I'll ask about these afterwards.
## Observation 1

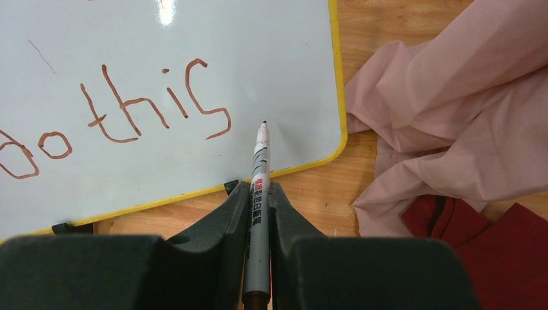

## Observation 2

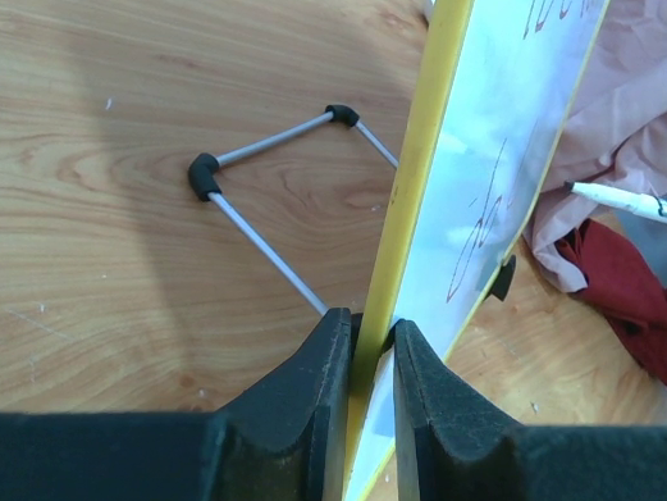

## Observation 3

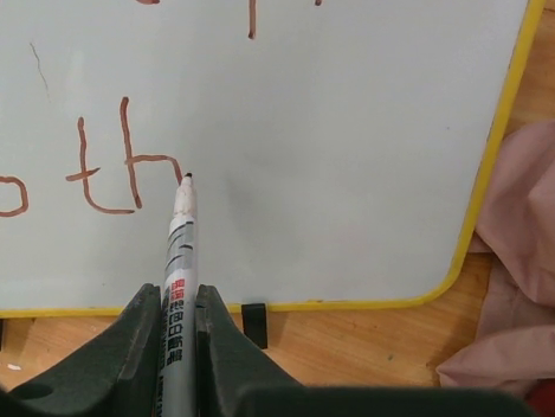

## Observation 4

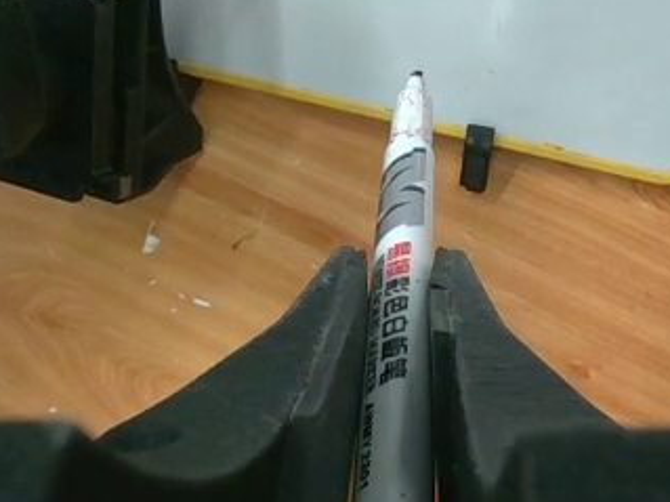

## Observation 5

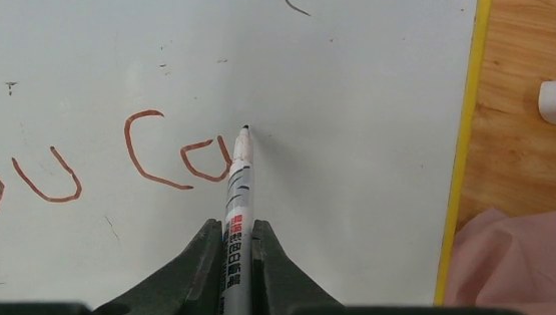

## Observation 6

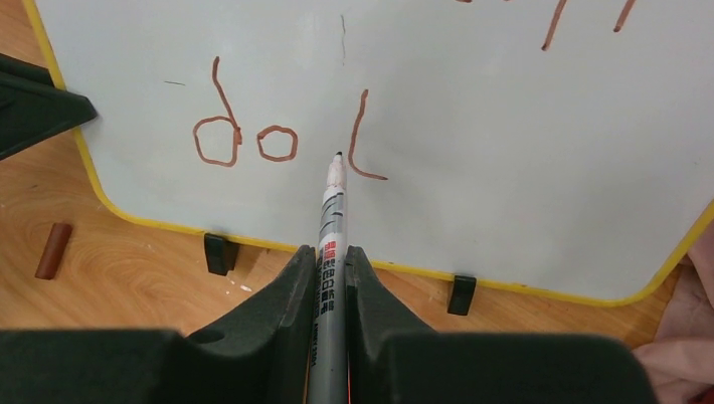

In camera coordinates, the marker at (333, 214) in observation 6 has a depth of 16.1cm.
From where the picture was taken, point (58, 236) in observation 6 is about 31.2cm away.
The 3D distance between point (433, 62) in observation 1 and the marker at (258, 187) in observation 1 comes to 11.2cm.
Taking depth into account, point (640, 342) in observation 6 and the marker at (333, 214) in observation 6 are 24.4cm apart.
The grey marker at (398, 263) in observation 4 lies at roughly 13.9cm from the camera.
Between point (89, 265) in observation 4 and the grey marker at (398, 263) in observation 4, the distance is 33.6cm.
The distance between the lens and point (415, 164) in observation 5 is 22.7cm.
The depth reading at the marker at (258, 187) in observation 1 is 13.3cm.
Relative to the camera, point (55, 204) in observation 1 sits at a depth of 23.5cm.
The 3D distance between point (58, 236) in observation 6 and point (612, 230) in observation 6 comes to 36.5cm.
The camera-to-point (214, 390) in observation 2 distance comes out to 21.8cm.
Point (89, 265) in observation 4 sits 45.1cm from the camera.
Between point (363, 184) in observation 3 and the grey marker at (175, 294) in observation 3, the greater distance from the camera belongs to point (363, 184) in observation 3.
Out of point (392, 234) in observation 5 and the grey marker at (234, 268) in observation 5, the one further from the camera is point (392, 234) in observation 5.
